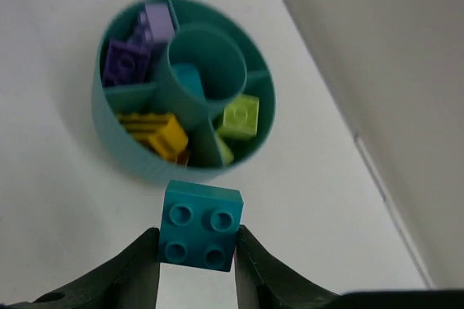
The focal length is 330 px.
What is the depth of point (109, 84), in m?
0.269
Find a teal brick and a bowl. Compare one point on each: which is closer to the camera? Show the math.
Teal brick: at (200, 225), depth ≈ 12.8 cm
Bowl: at (113, 152), depth ≈ 26.7 cm
Comparison: 12.8 < 26.7
Answer: teal brick
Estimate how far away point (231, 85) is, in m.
0.260
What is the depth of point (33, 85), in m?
0.293
